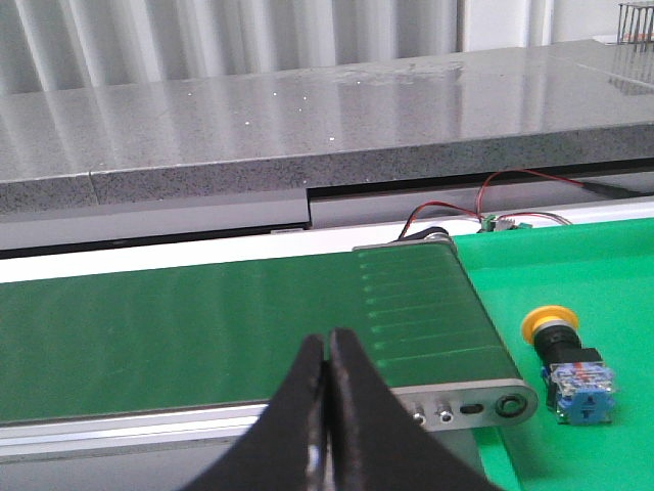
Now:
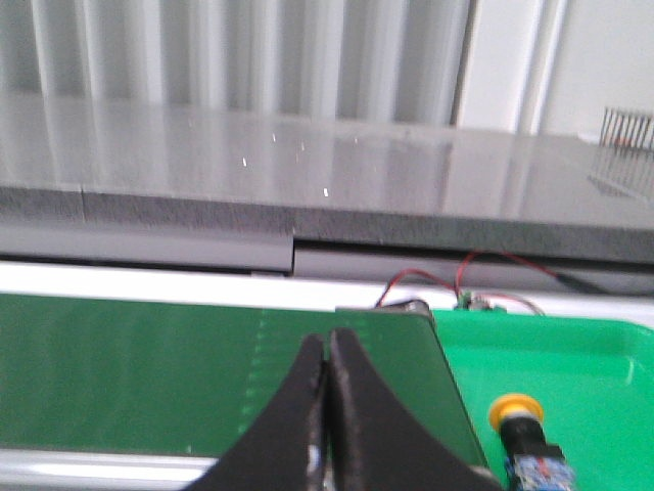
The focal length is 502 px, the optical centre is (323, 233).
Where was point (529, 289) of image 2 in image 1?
[555, 204]
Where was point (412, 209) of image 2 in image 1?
[421, 139]
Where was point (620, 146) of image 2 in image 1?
[640, 41]
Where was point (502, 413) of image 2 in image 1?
[534, 326]
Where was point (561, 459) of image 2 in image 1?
[599, 361]
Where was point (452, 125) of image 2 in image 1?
[458, 51]
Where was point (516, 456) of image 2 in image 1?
[552, 365]
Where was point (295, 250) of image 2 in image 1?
[310, 201]
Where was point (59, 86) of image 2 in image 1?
[59, 80]
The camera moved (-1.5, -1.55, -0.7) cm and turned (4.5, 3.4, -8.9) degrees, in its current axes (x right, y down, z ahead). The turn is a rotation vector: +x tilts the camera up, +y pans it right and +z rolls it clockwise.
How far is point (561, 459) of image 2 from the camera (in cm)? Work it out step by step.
Same point in image 1: (599, 361)
Lens distortion: small
With the camera's turn undone = (599, 361) rotated by (-4.5, -3.4, 8.9) degrees = (542, 439)
Parallax in y = 439 - 459 = -20 px
Pixels from centre = 439 - 233 = 206 px
Depth = (focal length · move down - pixels from centre · move ahead) / parallax = (502 · (-1.55) - 206 · (-0.7)) / (-20) = (-778.1 - (-144.2)) / (-20) = -633.9 / (-20) = 31.7 cm
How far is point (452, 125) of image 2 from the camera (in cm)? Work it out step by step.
Same point in image 1: (458, 51)
Lens distortion: small
With the camera's turn undone = (458, 51) rotated by (-4.5, -3.4, 8.9) degrees = (446, 116)
Parallax in y = 116 - 125 = -9 px, too small to triangulate
Depth ≈ 106.0 cm
